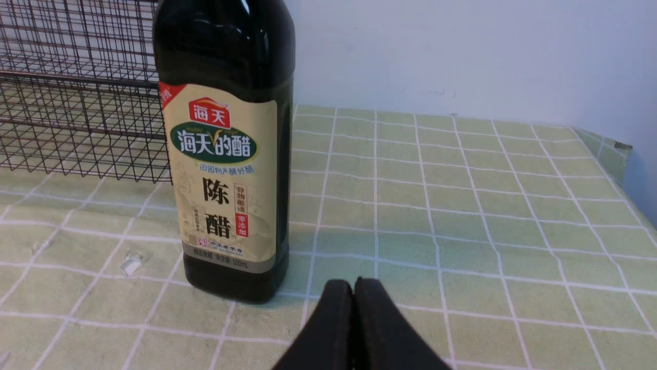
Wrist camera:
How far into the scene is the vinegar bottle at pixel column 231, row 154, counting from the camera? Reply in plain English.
I'd estimate 24.1 centimetres.

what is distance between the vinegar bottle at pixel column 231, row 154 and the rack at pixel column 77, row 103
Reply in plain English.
Around 36.6 centimetres.

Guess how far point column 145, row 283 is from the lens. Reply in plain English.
The depth is 32.9 centimetres.

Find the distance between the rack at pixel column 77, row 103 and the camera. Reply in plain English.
The camera is 51.4 centimetres from the rack at pixel column 77, row 103.

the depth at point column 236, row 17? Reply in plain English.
It's about 20.0 centimetres away.

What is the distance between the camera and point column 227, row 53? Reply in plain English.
I'd estimate 20.7 centimetres.

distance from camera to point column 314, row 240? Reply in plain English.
The camera is 38.5 centimetres from point column 314, row 240.

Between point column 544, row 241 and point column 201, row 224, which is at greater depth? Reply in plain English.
The farther one is point column 544, row 241.

